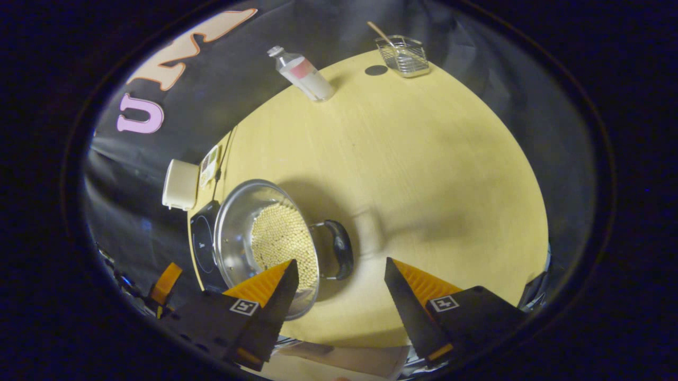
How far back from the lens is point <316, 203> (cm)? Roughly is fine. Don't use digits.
twenty-eight centimetres
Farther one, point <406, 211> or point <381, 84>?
point <381, 84>
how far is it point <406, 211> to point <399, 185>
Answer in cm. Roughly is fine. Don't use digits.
four centimetres
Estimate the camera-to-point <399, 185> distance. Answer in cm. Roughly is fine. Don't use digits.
twenty-three centimetres
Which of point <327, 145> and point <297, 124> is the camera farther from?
point <297, 124>
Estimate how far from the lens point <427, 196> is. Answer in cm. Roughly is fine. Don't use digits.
twenty-one centimetres
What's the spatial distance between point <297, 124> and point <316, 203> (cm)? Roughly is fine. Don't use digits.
twenty-two centimetres
